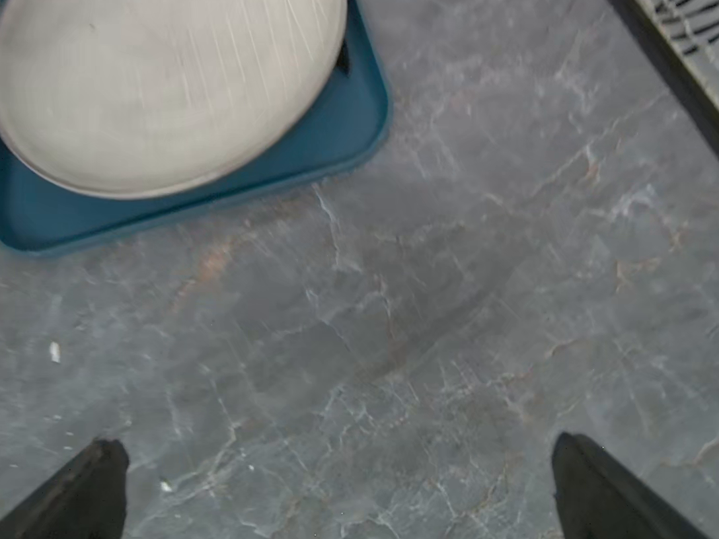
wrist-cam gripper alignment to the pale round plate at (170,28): Left: 0.105 m, up: 0.058 m.
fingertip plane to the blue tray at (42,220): 0.144 m.
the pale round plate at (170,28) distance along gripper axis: 0.220 m.
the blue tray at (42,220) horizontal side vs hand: Left.
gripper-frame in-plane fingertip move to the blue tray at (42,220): Left: 0.161 m, down: 0.024 m.
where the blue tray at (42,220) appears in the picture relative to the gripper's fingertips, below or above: Above.
